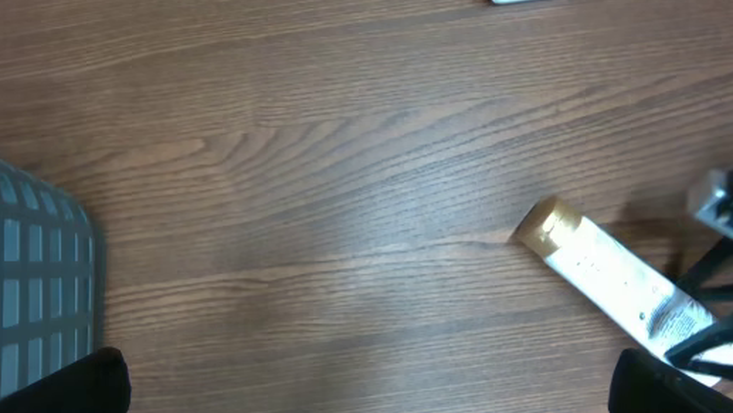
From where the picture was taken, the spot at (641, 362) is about 82 millimeters away.
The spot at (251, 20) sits 427 millimeters from the camera.
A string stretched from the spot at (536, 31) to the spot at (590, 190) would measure 157 millimeters.
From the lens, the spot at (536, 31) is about 436 millimeters away.
